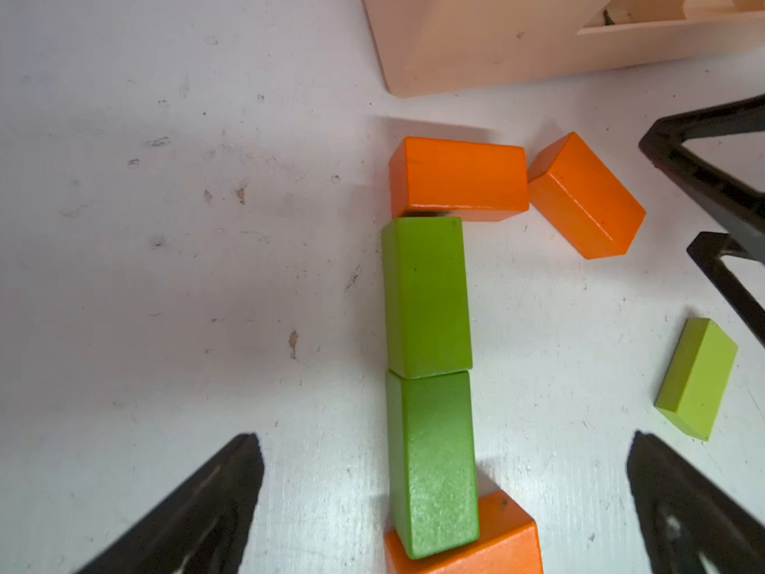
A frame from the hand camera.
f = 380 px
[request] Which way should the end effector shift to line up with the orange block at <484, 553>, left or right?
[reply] From the hand's current position, the orange block at <484, 553> is to the right.
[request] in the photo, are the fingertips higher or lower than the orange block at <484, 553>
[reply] The fingertips are higher in the photo.
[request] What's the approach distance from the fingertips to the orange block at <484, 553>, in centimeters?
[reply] The approach-axis offset between the TCP and the orange block at <484, 553> is 1.9cm.
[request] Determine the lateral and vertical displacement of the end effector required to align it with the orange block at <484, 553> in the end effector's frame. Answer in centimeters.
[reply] In the end effector's frame, pointing the fingers straight at the orange block at <484, 553> calls for a shift of 1.7cm right and 8.1cm down.
